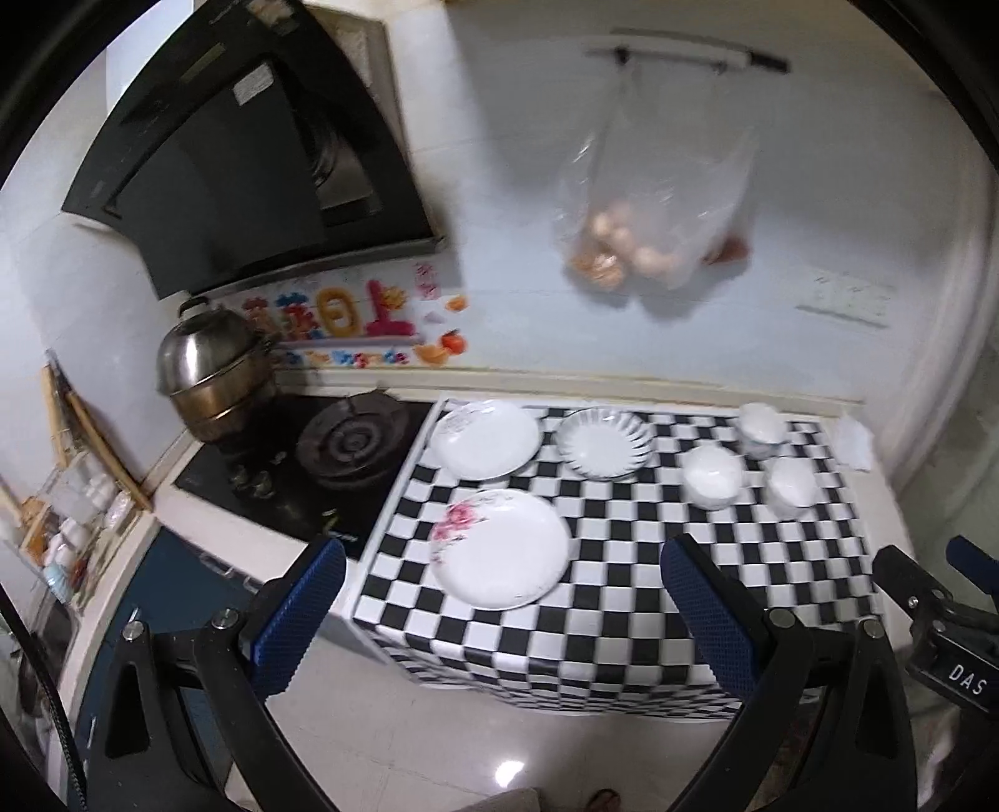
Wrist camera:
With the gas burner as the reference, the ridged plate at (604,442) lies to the right in the picture.
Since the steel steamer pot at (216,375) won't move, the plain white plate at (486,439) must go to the left in the image to meet it.
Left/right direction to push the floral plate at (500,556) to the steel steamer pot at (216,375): left.
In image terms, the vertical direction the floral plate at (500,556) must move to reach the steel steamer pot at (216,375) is up.
